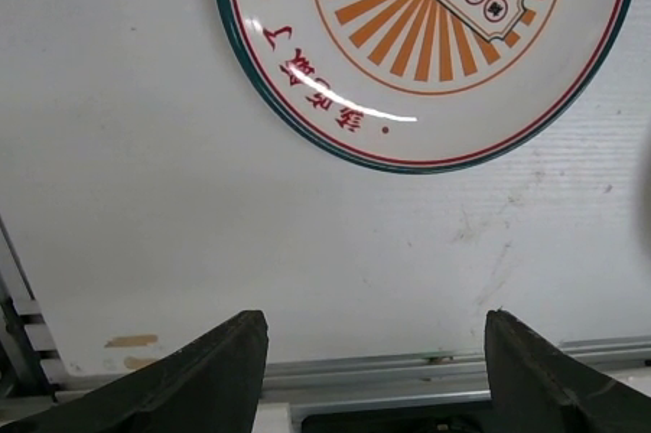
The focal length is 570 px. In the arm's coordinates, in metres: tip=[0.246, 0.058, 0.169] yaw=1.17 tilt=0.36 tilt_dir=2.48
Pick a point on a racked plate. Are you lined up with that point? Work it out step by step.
Racked plate: at (416, 36)
Going straight down, the gripper lands at: (351, 136)
Offset right in the image: about 0.032 m
Offset up in the image: about 0.046 m
Image right, in the arm's axes = (cos(yaw), sin(yaw)) = (cos(1.17), sin(1.17)) = (0.390, 0.921)
Image up, in the arm's axes = (-sin(yaw), cos(yaw)) = (-0.921, 0.390)
Move = offset right * image right + offset up * image up = 0.032 * (0.390, 0.921) + 0.046 * (-0.921, 0.390) = (-0.030, 0.047) m
Goal = tip + move = (0.246, 0.058) + (-0.030, 0.047) = (0.216, 0.105) m
Length of the move = sqrt((-0.030)^2 + 0.047^2) = 0.056 m
Lined up (within 0.02 m)? 0.056 >= 0.02, so no
